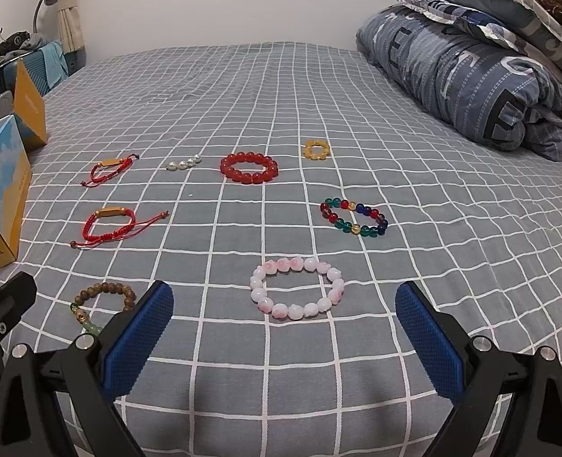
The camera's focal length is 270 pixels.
Depth of point (494,243) from the viewer in millimetres? No need to be exact. Format: JSON -> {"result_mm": 257}
Depth of point (109,238) from the viewer in millimetres? No need to be exact. Format: JSON -> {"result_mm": 251}
Depth of point (75,102) from the viewer in millimetres? No need to be exact. Format: JSON -> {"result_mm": 678}
Depth of point (365,77) from the viewer in millimetres? No need to be exact. Format: JSON -> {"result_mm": 845}
